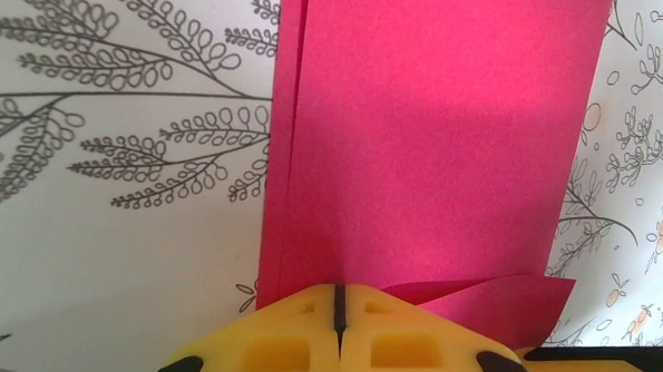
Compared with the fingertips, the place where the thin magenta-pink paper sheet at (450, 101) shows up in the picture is higher.
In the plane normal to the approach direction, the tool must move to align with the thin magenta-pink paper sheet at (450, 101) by 2.5 centimetres to the right and 3.8 centimetres up.
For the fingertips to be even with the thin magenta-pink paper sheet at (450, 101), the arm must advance 2.2 centimetres.
